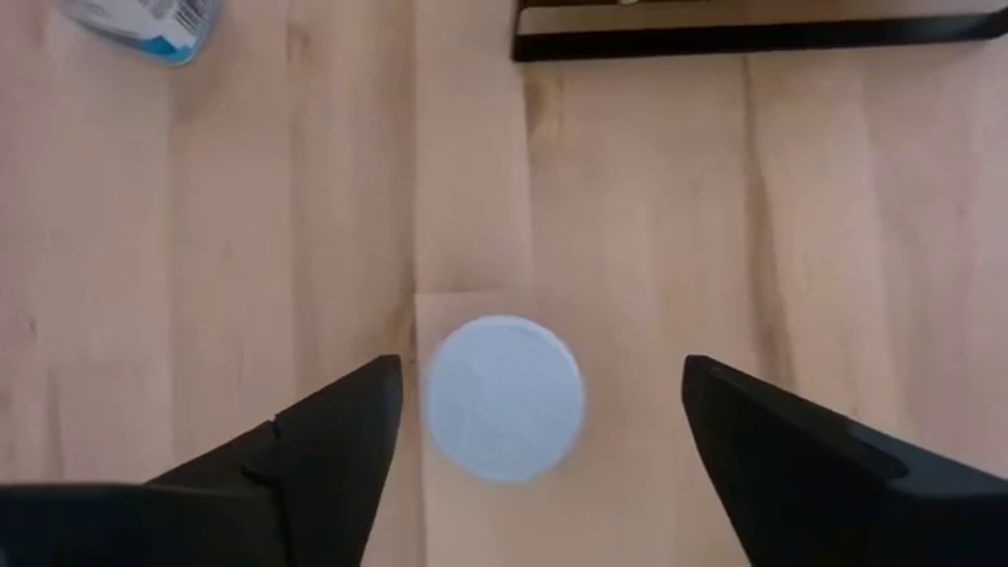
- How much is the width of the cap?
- 3.7 cm.
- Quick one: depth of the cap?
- 11.7 cm.
